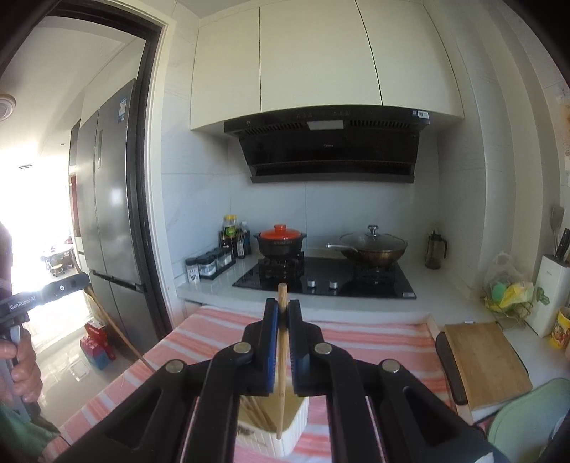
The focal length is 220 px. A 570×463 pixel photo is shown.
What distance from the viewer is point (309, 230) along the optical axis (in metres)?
1.264

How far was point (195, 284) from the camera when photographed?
93.8cm

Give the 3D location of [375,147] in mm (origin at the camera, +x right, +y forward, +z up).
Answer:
(444, 888, 463)

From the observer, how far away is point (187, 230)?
977mm

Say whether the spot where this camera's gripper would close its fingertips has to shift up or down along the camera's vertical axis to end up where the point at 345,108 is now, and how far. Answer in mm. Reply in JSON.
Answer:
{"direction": "up", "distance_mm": 575}

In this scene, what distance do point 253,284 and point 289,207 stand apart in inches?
21.42

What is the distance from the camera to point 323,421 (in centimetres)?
34.5

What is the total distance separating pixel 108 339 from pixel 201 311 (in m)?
1.350

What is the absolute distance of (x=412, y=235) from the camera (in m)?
1.080

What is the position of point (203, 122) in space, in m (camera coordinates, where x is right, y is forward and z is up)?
(-0.369, 0.875, 0.589)

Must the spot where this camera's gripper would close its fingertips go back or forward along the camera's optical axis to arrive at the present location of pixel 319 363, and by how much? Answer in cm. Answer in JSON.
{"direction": "back", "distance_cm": 5.5}

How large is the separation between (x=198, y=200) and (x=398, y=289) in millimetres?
1017

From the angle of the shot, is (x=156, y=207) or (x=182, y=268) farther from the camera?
(x=182, y=268)

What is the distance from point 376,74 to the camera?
614 mm

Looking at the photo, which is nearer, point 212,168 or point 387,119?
point 387,119

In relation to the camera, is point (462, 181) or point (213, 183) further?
point (213, 183)

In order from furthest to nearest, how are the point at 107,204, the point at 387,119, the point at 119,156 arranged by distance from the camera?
the point at 107,204
the point at 119,156
the point at 387,119

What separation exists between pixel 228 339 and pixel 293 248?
507mm

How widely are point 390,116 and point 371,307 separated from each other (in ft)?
2.386

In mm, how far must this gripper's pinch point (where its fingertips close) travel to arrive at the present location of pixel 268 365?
57

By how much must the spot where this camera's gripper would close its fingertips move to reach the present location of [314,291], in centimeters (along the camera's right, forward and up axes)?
(12.7, 70.4, -13.8)

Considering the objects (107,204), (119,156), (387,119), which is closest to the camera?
(387,119)

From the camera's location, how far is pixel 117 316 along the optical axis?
1.124 m

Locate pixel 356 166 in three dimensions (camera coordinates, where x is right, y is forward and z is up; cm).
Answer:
(37.7, 100.2, 40.1)

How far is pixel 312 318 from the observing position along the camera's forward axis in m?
0.729

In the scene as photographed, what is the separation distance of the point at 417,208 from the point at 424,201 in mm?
57

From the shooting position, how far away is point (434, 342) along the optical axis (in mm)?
519
